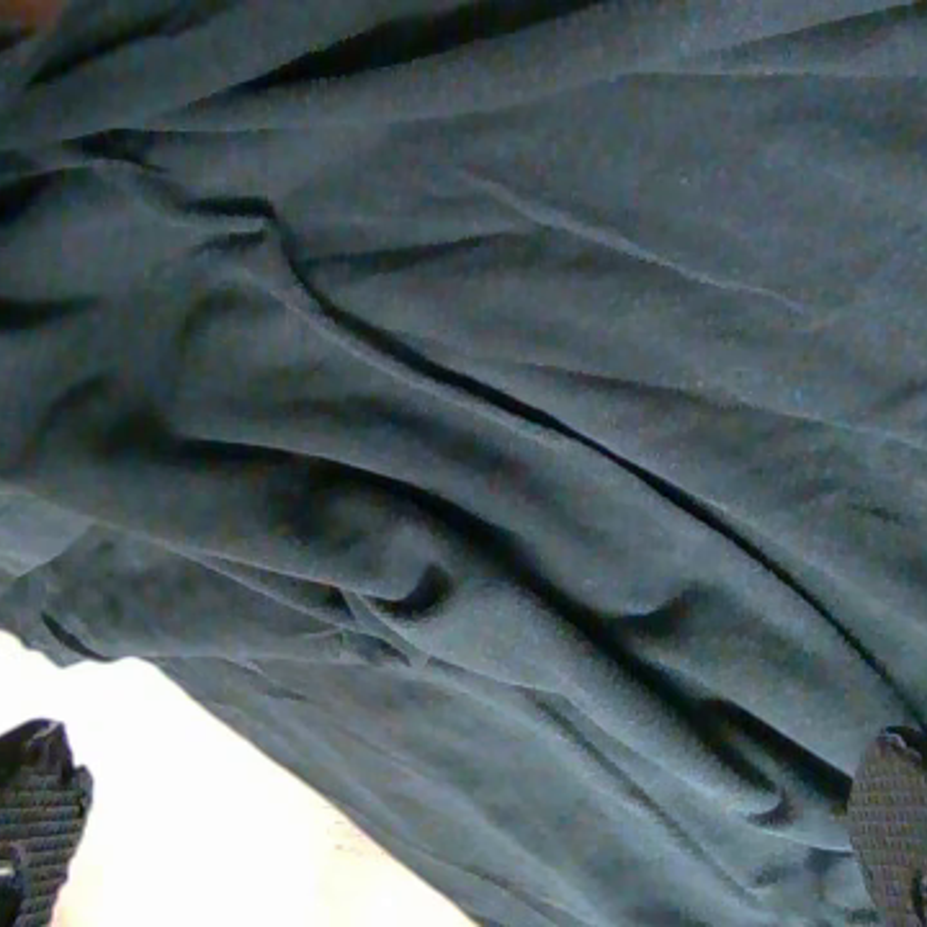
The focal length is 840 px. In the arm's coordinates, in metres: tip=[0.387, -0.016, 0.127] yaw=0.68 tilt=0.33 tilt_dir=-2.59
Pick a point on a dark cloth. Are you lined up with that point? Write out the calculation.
Dark cloth: pixel (614, 387)
Spot straight below the gripper: (636, 412)
Error right in the picture: about -0.006 m
Error up in the picture: about 0.005 m
Picture right, in the arm's axes = (cos(yaw), sin(yaw)) = (cos(0.68), sin(0.68)) = (0.778, 0.629)
Picture up, in the arm's axes = (-sin(yaw), cos(yaw)) = (-0.629, 0.778)
Move = error right * picture right + error up * picture up = -0.006 * (0.778, 0.629) + 0.005 * (-0.629, 0.778) = (-0.008, 0.000) m
Target = tip + move = (0.387, -0.016) + (-0.008, 0.000) = (0.379, -0.016) m
Distance to move = sqrt((-0.008)^2 + 0.000^2) = 0.008 m
Lined up (within 0.02 m)? 0.008 < 0.02, so yes
